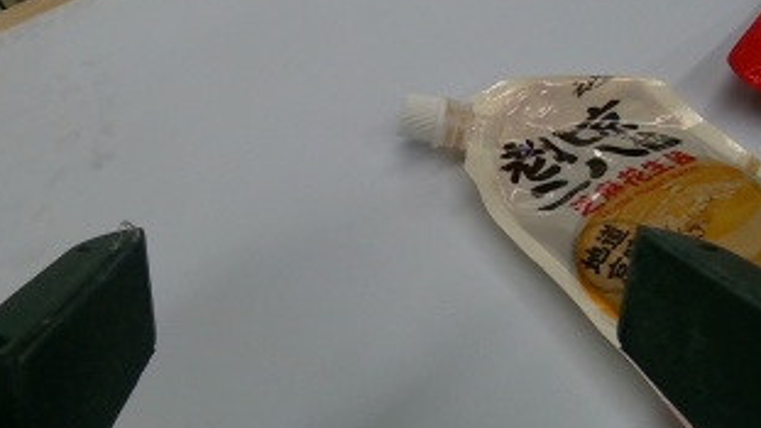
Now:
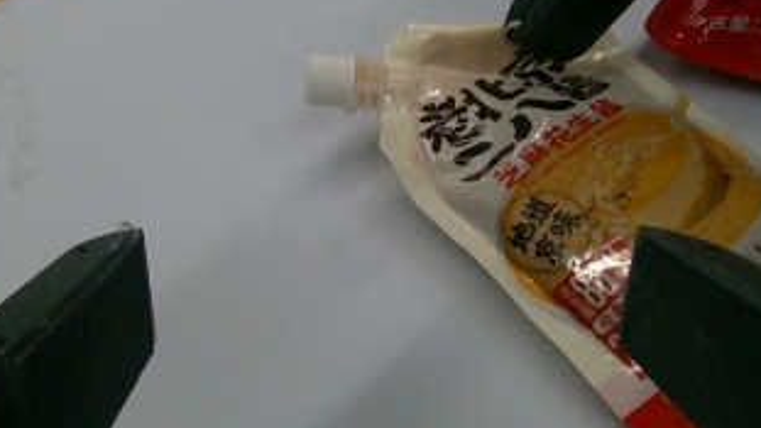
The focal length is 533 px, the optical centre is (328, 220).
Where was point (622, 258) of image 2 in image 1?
hidden
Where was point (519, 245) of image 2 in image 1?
[593, 267]
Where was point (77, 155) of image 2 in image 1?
[155, 144]
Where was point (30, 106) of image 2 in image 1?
[112, 95]
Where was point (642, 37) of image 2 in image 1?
[725, 72]
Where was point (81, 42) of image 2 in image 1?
[162, 39]
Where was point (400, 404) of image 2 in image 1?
[466, 405]
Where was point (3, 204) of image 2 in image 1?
[84, 184]
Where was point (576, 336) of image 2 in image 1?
hidden
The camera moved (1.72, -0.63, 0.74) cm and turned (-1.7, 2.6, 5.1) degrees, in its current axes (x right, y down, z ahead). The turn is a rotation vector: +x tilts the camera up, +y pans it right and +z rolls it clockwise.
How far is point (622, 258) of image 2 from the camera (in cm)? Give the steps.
Same point in image 1: hidden, so can't triangulate
Depth: about 13.9 cm
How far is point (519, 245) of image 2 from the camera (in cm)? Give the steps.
Same point in image 1: (593, 267)
Lens distortion: small
Without the rotation = (593, 267) rotated by (1.7, -2.6, -5.1) degrees = (565, 228)
Parallax in x = 565 - 519 = 46 px
Pixels from centre = 565 - 328 = 237 px
Depth = (focal length * move right - pixels from centre * move ahead) / parallax = (533 * 1.72 - 237 * 0.74) / 46 = (916.76 - 175.38) / 46 = 741.38 / 46 = 16.1 cm
